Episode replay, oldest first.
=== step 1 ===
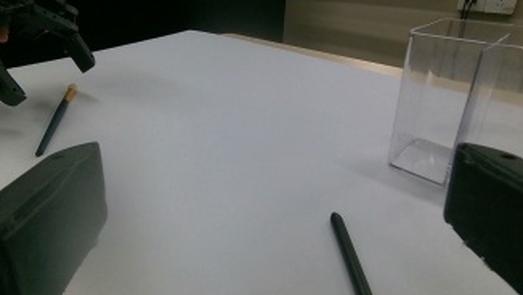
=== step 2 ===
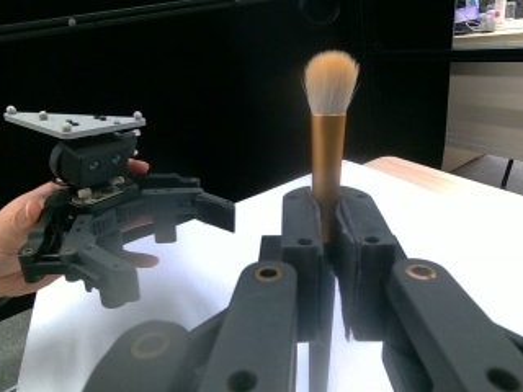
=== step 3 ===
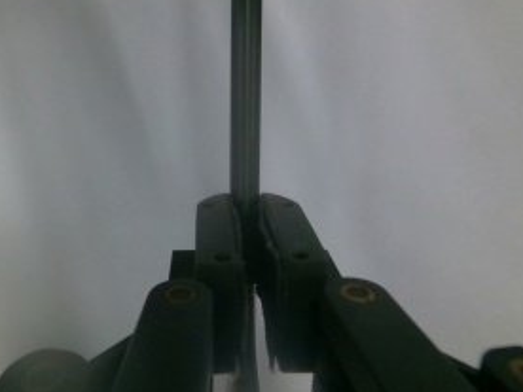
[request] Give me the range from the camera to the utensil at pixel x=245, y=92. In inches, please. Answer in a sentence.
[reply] From the viewpoint of this photo, the utensil at pixel x=245, y=92 is 3.6 in away.
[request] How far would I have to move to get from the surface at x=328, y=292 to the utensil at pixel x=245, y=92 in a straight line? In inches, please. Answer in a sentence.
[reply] The segment joining the surface at x=328, y=292 and the utensil at pixel x=245, y=92 has a length of 1.8 in.
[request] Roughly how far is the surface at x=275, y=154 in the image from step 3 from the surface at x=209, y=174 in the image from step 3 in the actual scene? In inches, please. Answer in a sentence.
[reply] A straight line from the surface at x=275, y=154 in the image from step 3 to the surface at x=209, y=174 in the image from step 3 would be 1.1 in long.
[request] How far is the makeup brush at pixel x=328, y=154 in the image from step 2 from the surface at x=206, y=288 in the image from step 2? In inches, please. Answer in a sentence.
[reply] Measured point to point, the makeup brush at pixel x=328, y=154 in the image from step 2 and the surface at x=206, y=288 in the image from step 2 are 13.1 in apart.
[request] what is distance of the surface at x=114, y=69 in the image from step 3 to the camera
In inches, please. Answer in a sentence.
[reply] Along the camera's viewing axis, the surface at x=114, y=69 in the image from step 3 is 6.5 in out.
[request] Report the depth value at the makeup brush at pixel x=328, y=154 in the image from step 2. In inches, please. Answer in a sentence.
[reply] From the lens, the makeup brush at pixel x=328, y=154 in the image from step 2 is about 3.5 in away.
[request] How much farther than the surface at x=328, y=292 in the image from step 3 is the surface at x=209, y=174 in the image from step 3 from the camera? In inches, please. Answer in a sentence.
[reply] Relative to the camera, the surface at x=209, y=174 in the image from step 3 is deeper than the surface at x=328, y=292 in the image from step 3 by 3.7 in.
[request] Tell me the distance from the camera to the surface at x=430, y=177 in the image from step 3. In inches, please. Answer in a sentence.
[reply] The distance from the camera to the surface at x=430, y=177 in the image from step 3 is 6.6 in.
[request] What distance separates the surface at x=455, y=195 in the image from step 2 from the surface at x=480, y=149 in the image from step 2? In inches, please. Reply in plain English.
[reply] Straight-line distance, the surface at x=455, y=195 in the image from step 2 to the surface at x=480, y=149 in the image from step 2: 49.6 in.
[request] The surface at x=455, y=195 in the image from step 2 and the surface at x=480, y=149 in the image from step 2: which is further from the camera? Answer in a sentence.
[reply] Depth comparison of the surface at x=455, y=195 in the image from step 2 and the surface at x=480, y=149 in the image from step 2: the farther is the surface at x=480, y=149 in the image from step 2.
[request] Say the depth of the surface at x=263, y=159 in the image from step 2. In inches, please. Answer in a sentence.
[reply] The z-distance from the camera to the surface at x=263, y=159 in the image from step 2 is 55.3 in.
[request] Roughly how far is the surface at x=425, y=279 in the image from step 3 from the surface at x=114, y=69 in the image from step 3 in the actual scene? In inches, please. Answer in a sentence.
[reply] The straight-line distance between the surface at x=425, y=279 in the image from step 3 and the surface at x=114, y=69 in the image from step 3 is 5.9 in.
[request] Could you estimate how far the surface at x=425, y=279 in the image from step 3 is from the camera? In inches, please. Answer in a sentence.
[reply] In camera coordinates, the surface at x=425, y=279 in the image from step 3 has a depth of 6.4 in.
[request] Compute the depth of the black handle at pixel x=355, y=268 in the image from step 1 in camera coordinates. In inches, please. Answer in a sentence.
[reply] The scene depth at the black handle at pixel x=355, y=268 in the image from step 1 is 7.1 in.
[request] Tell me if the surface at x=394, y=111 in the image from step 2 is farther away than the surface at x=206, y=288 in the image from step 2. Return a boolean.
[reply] True
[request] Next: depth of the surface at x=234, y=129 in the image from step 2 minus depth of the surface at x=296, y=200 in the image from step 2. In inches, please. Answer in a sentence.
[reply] Seen from the camera, the surface at x=234, y=129 in the image from step 2 lies further off than the surface at x=296, y=200 in the image from step 2 by about 47.4 in.
